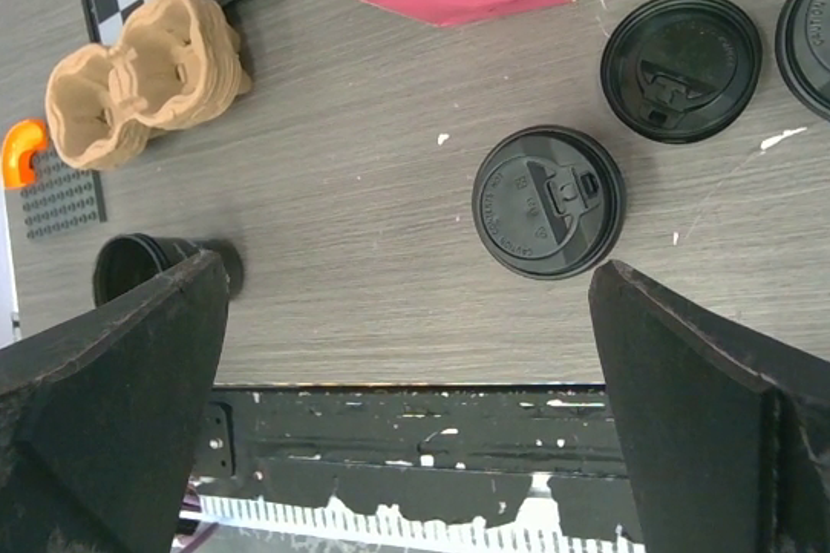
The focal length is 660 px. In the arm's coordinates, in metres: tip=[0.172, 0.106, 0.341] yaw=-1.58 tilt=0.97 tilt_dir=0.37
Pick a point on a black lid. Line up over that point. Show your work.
Black lid: at (683, 49)
Going straight down, the gripper lands at: (625, 225)
Offset right in the picture ≈ 0.024 m
Offset up in the picture ≈ 0.107 m
Picture right, in the arm's axes = (cos(yaw), sin(yaw)) = (cos(-1.58), sin(-1.58)) = (-0.009, -1.000)
Picture up, in the arm's axes = (-sin(yaw), cos(yaw)) = (1.000, -0.009)
Move = offset right × picture right + offset up × picture up = 0.024 × (-0.009, -1.000) + 0.107 × (1.000, -0.009) = (0.107, -0.025) m
New position = tip + move = (0.172, 0.106) + (0.107, -0.025) = (0.279, 0.081) m
Distance to move = √(0.107² + (-0.025)²) = 0.110 m
Lined up to begin with (within 0.02 m)? 0.110 ≥ 0.02, so no
